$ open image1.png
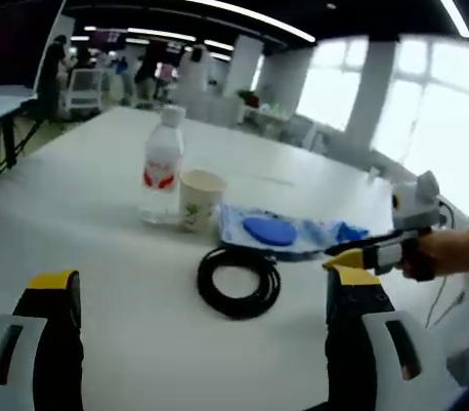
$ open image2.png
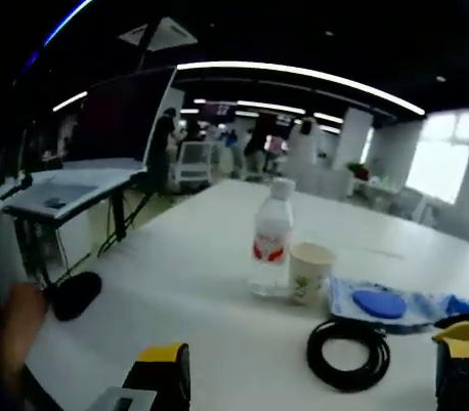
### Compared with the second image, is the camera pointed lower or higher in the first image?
lower

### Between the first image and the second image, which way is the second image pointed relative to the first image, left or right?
left

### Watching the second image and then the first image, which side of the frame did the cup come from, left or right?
right

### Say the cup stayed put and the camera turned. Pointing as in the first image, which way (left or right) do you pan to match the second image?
left

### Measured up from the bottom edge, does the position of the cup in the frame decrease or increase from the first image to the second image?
decrease

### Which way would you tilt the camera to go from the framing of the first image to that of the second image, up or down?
up

